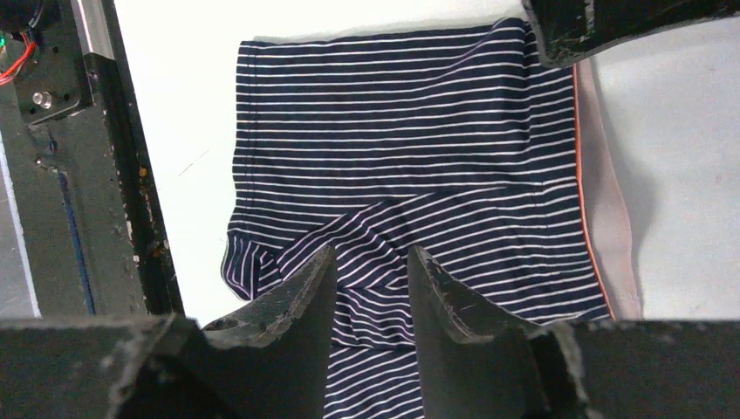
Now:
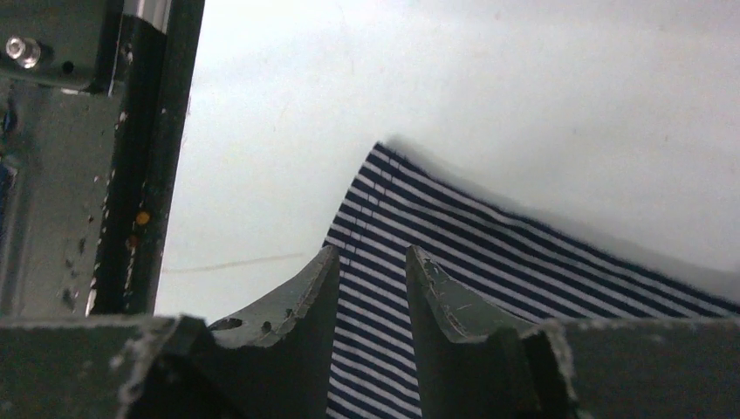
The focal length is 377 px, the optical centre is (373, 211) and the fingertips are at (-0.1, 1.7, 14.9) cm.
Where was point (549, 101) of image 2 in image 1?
out of view
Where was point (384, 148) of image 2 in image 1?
[247, 42]
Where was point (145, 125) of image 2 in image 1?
[122, 116]
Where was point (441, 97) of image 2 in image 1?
out of view
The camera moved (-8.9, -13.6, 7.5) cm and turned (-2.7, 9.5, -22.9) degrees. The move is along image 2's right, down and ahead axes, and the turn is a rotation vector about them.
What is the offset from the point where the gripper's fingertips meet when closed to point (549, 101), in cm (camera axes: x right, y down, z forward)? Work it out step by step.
Same point in image 1: out of view, so can't triangulate
Depth by eye ≈ 17.4 cm
Right of the camera = (x - centre x) · depth / focal length = (549 - 373) · 17.4 / 377 = 8.1 cm
Down from the camera = (y - centre y) · depth / focal length = (101 - 211) · 17.4 / 377 = -5.1 cm
From the fingertips = (right, down, depth) - fingertips = (8.1, -5.1, 17.4) - (-0.1, 1.7, 14.9) = (8.2, -6.8, 2.5) cm
Is that point where the fingertips would close? no
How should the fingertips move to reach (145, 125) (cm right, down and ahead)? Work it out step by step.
Same point in image 1: (122, 116)
Lens distortion: small
Without the rotation = (122, 116) rotated by (2.7, -9.5, 22.9) degrees = (88, -34)
Shift in y = -34 - 125 = -159 px
Pixels from centre = -34 - 211 = -245 px
Depth = (focal length · move down - pixels from centre · move ahead) / shift = (377 · (-13.6) - (-245) · 7.5) / (-159) = (-5127.2 - (-1837.5)) / (-159) = -3289.7 / (-159) = 20.7 cm
Right of the camera ≈ -12.7 cm
Down from the camera ≈ -4.8 cm
From the fingertips = (right, down, depth) - fingertips = (-12.7, -4.8, 20.7) - (-0.1, 1.7, 14.9) = (-12.6, -6.5, 5.8) cm
Is that point where the fingertips would close? no
